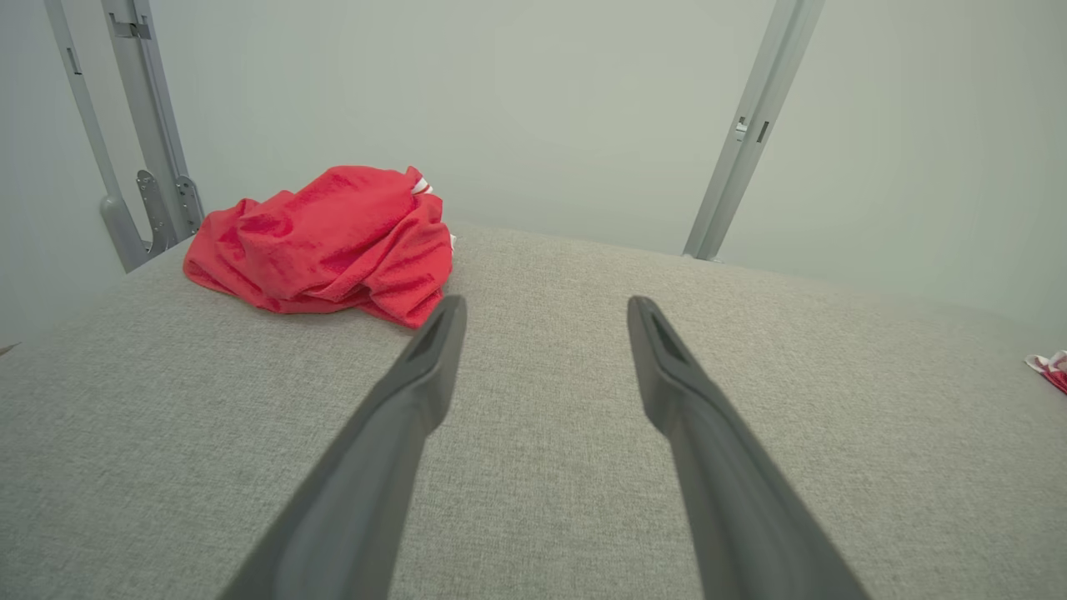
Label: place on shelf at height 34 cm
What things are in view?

There is a crumpled red cloth, a bit of red and white fabric at the right edge, two gripper fingers, pale wall panels and metal posts.

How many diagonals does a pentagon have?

A pentagon has five diagonals.

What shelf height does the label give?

The label gives a shelf height of 34 cm.

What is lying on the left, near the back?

A crumpled red cloth

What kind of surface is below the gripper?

A grey, fabric-like surface

